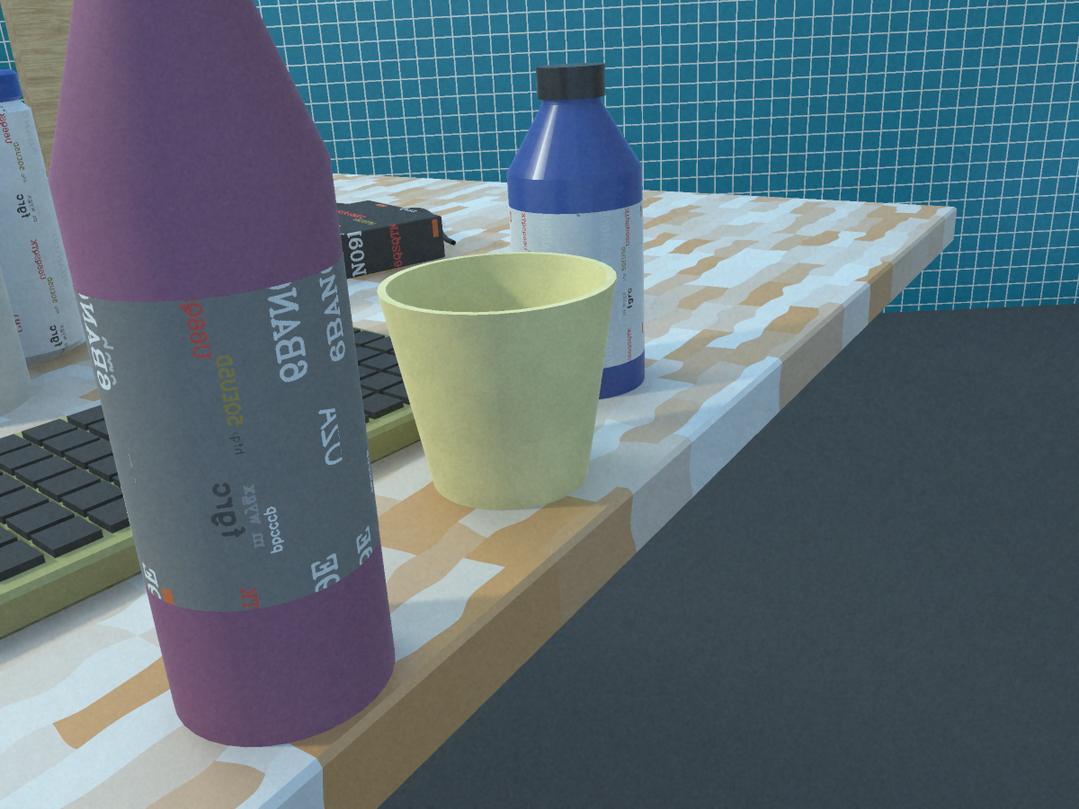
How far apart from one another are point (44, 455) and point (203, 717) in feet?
0.59

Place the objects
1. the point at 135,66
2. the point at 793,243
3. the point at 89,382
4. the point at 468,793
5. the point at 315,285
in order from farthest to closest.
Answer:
the point at 468,793
the point at 793,243
the point at 89,382
the point at 315,285
the point at 135,66

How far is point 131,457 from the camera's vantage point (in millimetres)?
216

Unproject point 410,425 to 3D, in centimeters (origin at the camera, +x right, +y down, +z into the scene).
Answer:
(-5.4, 0.9, 40.1)

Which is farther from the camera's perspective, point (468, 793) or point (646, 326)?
point (468, 793)

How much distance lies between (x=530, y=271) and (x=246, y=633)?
0.20m

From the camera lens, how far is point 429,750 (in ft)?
0.90

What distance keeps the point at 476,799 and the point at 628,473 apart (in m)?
0.90

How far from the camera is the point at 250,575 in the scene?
222 mm

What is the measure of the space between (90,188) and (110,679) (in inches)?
5.74

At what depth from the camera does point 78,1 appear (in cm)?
19.2

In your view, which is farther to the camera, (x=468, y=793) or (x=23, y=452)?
(x=468, y=793)

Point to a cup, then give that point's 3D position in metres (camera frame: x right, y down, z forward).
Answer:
[503,370], at (-0.012, -0.011, 0.318)

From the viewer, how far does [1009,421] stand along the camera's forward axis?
81.25 inches

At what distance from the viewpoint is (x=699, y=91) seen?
2.59m

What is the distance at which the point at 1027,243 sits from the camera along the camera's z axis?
2.73 m

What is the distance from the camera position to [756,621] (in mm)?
1445

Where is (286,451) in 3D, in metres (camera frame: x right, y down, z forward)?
(-0.057, 0.011, 0.216)
